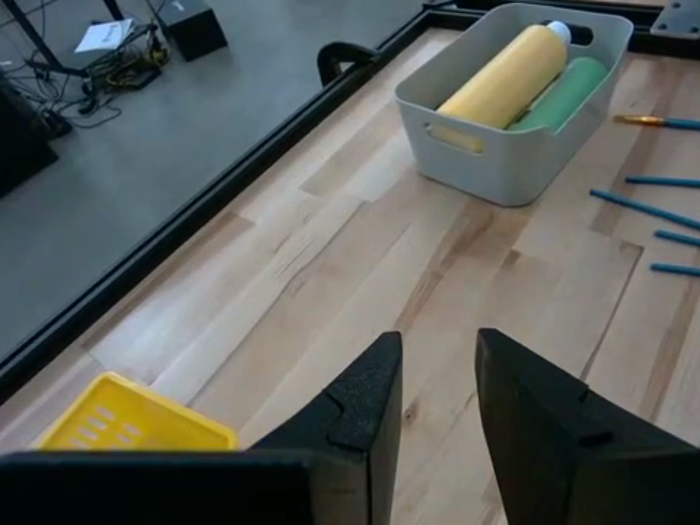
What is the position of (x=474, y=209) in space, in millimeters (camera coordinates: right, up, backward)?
(108, 46, -401)

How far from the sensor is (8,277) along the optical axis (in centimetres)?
196.8

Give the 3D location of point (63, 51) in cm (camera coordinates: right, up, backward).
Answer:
(-182.7, 135.2, -321.0)

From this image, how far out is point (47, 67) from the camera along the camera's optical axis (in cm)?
303.7

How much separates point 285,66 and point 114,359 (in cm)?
254.4

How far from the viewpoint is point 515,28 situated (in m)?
0.462

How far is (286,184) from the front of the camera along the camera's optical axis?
0.485m

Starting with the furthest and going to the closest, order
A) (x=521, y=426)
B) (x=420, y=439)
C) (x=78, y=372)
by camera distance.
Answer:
(x=78, y=372) > (x=420, y=439) > (x=521, y=426)

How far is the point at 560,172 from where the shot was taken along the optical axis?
403 mm

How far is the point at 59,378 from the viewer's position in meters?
0.388

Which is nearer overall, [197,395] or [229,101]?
[197,395]

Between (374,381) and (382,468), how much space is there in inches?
0.53

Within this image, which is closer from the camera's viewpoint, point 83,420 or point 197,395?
point 83,420

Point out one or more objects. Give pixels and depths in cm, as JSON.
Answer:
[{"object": "green bottle", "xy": [573, 91], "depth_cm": 39.3}, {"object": "yellow bottle", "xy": [508, 73], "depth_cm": 38.3}]

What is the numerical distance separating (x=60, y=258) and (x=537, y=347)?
209.3 cm

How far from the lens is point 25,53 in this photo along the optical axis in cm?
323.4

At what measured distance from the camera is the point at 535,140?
333 millimetres

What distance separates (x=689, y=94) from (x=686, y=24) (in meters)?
0.099
